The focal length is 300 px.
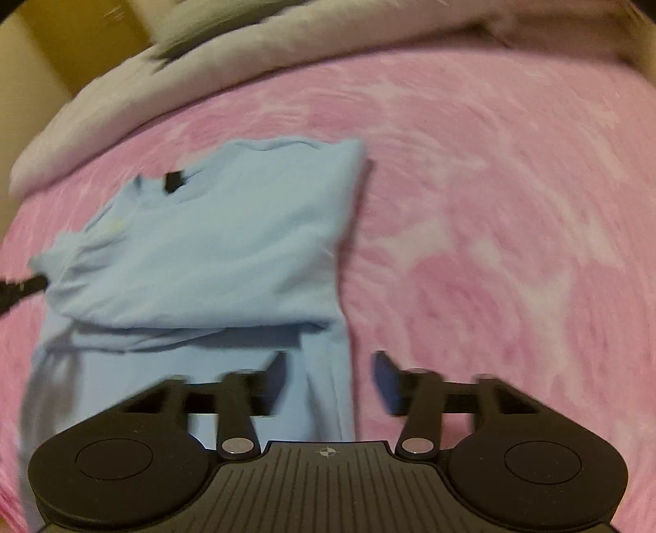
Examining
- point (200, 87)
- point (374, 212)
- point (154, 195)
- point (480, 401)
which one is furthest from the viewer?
point (200, 87)

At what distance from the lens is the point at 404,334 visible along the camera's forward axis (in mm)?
174

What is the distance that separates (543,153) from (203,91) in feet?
1.744

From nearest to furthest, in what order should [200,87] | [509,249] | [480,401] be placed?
[480,401] < [509,249] < [200,87]

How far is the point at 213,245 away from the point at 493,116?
31.1 centimetres

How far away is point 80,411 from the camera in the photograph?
19.7cm

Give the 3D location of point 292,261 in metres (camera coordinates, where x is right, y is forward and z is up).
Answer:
(-0.014, 0.199, 0.009)

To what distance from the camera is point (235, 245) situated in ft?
0.725

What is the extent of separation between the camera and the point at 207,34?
39.6 cm

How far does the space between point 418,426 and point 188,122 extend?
0.508 m

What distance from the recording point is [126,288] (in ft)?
0.787

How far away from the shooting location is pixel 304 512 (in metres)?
0.038

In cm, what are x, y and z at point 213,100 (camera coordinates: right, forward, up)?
(-17.1, 43.1, 30.0)

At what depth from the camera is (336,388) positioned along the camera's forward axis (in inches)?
6.52

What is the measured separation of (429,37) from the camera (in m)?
0.358

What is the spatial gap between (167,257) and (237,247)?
0.079 m

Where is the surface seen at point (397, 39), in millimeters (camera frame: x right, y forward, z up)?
(134, 354, 377)

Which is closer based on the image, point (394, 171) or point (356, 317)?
point (356, 317)

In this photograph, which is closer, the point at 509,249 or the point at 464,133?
the point at 509,249

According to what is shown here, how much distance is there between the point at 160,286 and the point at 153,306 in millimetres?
20

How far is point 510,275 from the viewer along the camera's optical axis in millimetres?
170
